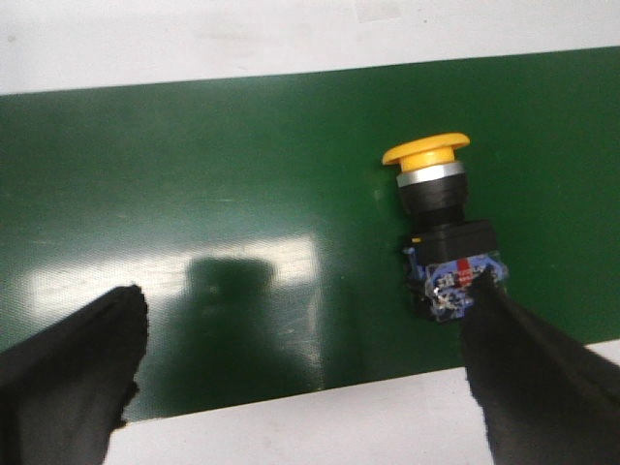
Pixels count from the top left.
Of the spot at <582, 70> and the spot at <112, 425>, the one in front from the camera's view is the spot at <112, 425>.
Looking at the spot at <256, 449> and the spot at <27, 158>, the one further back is the spot at <256, 449>.
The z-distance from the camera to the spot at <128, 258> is 21.4 cm.
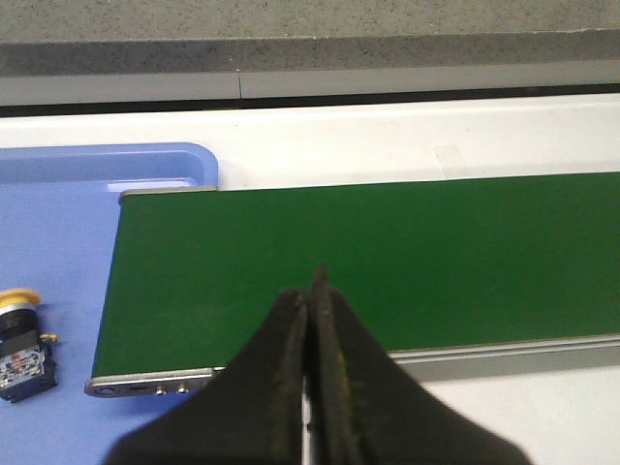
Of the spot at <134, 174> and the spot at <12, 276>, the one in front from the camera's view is the spot at <12, 276>.
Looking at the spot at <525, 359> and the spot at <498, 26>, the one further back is the spot at <498, 26>.
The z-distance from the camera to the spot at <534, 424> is 35.9 cm.
